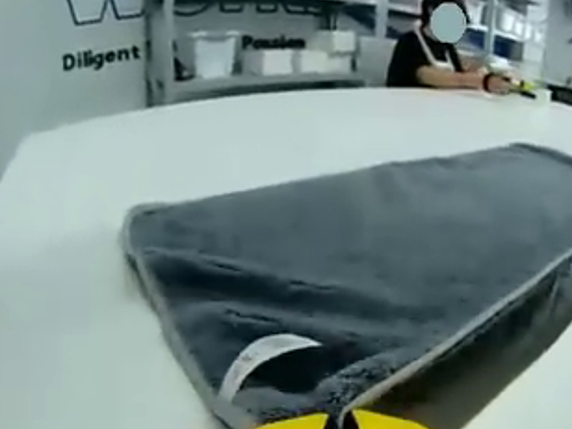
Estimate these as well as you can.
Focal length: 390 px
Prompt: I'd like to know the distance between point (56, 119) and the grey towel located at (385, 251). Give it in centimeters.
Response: 265.1 cm

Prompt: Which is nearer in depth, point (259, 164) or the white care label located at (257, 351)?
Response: The white care label located at (257, 351)

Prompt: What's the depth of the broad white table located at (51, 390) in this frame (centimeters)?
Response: 17.3 cm

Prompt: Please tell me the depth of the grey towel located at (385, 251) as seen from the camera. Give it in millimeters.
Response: 277 mm

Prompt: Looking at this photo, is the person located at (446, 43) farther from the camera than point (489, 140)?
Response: Yes

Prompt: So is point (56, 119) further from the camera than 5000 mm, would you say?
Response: No

